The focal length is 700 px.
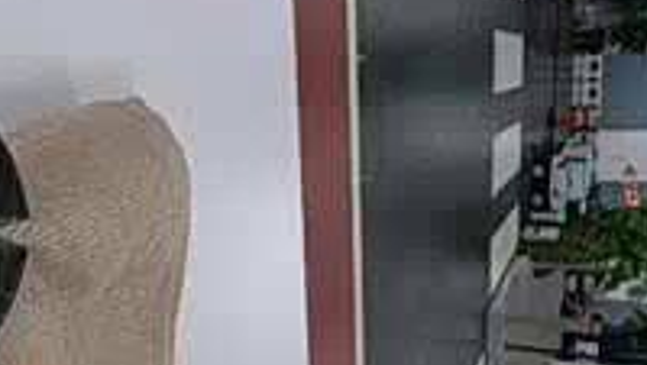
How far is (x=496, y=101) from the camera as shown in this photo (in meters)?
6.68

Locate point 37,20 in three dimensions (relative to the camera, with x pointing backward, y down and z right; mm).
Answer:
(-262, -61, -109)

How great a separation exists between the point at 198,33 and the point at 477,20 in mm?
5572

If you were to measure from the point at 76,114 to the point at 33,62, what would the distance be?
25 mm

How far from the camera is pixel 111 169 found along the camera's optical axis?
0.27 metres

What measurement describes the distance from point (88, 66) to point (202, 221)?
0.11 m

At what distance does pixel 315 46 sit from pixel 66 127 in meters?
2.51

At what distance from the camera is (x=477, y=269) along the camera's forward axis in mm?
6059

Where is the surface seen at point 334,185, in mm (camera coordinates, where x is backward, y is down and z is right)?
(-2952, 18, 40)

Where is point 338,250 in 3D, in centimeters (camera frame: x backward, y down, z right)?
(-300.8, 29.5, 5.6)

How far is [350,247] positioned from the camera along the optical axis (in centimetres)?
314.1

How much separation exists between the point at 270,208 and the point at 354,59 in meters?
2.74

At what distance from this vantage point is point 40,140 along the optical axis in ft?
0.82

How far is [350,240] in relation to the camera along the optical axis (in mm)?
3141

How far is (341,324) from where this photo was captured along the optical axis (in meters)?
3.07

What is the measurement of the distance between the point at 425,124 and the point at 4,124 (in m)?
4.13

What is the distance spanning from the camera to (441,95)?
462.4cm

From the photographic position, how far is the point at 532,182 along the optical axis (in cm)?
944.4
